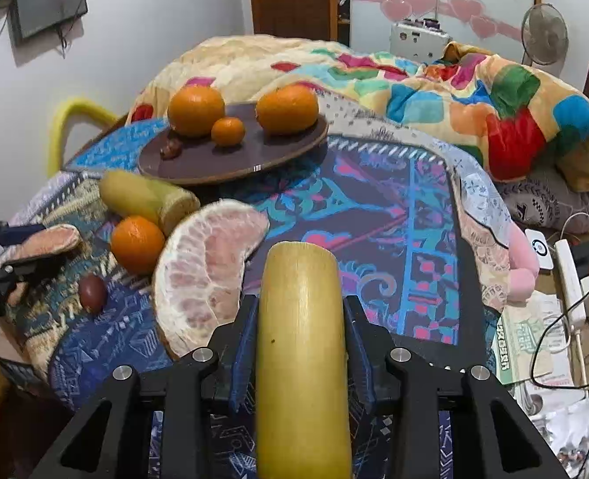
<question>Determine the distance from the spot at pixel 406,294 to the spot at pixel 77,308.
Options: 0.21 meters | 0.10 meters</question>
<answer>0.21 meters</answer>
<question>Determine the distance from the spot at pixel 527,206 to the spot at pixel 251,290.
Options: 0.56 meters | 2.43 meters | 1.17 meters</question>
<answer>0.56 meters</answer>
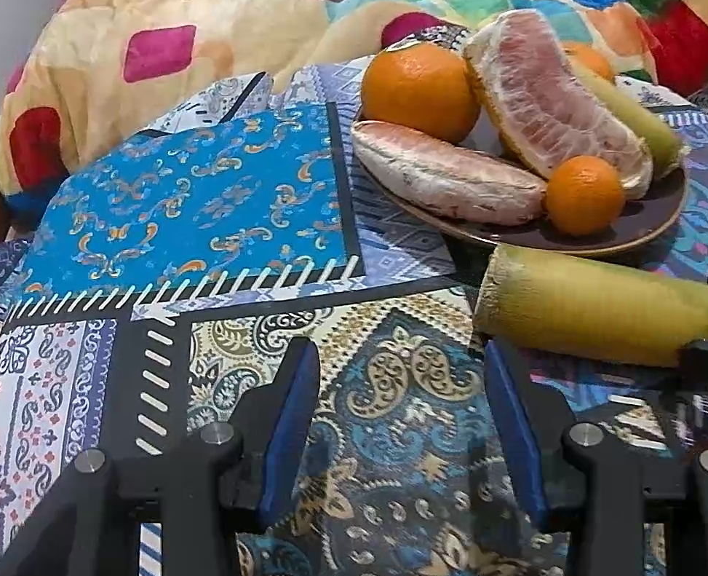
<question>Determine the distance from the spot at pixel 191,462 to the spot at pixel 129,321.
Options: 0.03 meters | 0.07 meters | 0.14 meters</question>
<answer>0.14 meters</answer>
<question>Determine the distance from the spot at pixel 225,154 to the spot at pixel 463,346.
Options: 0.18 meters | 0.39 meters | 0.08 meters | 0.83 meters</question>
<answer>0.18 meters</answer>
